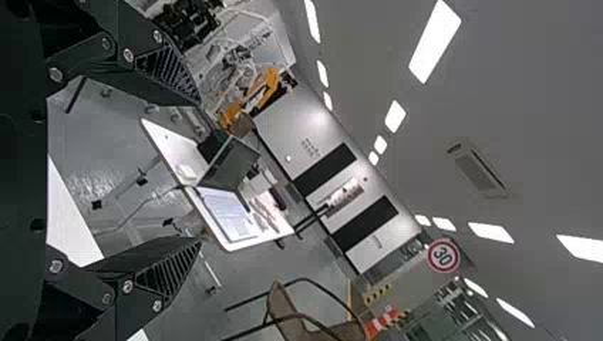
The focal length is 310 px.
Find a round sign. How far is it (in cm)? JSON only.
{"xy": [444, 253], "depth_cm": 438.4}
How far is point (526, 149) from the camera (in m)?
2.846
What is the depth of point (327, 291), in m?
2.120
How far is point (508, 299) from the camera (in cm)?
618.3
